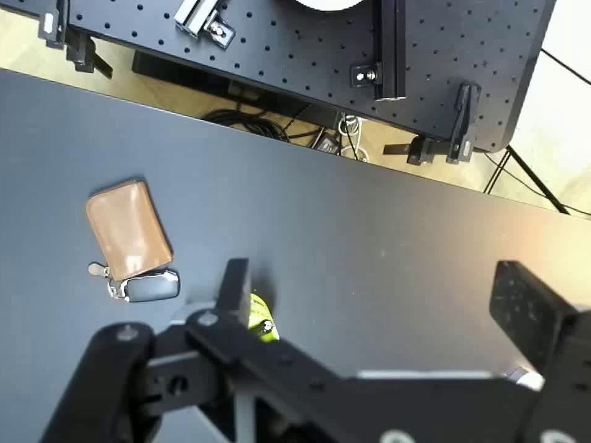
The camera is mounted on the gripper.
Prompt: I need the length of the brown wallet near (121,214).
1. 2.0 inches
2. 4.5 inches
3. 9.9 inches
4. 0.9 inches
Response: 2.

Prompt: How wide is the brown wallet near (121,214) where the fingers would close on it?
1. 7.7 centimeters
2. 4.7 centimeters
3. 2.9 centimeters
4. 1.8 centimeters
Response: 1.

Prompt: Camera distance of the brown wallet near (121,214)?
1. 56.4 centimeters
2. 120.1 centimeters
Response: 1.

